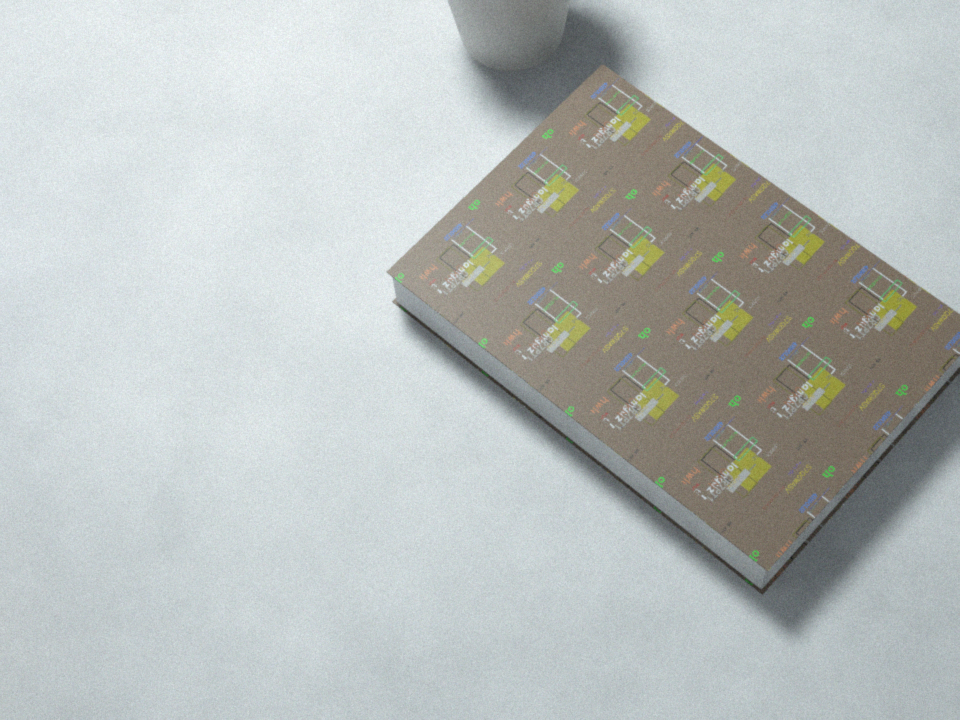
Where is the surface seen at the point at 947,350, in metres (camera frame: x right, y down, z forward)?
(0.226, -0.005, 0.968)

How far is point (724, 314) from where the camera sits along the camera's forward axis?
98.3 cm

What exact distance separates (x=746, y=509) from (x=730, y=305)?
10.9 cm

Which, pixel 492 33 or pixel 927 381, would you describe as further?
pixel 492 33

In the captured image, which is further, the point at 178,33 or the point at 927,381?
the point at 178,33

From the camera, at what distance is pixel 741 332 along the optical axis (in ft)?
3.209

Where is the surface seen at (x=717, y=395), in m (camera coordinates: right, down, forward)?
(0.114, 0.017, 0.963)

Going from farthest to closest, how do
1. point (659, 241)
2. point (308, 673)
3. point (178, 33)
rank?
point (178, 33), point (659, 241), point (308, 673)

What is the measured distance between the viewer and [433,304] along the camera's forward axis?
0.994 m

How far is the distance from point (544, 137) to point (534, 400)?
0.144m

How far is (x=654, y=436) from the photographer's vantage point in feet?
3.133

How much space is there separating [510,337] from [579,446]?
0.210 ft

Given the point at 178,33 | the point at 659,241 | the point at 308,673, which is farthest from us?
the point at 178,33

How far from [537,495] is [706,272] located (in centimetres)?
13.9

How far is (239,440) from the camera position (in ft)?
3.285

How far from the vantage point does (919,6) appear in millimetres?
1100

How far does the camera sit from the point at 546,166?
3.372 ft

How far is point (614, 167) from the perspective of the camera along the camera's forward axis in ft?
3.364

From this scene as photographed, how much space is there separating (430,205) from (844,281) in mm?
222

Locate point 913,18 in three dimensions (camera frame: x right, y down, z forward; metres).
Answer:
(0.238, -0.187, 1.097)

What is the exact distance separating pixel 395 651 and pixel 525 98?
1.049 ft

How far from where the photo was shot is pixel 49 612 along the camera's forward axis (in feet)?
3.164
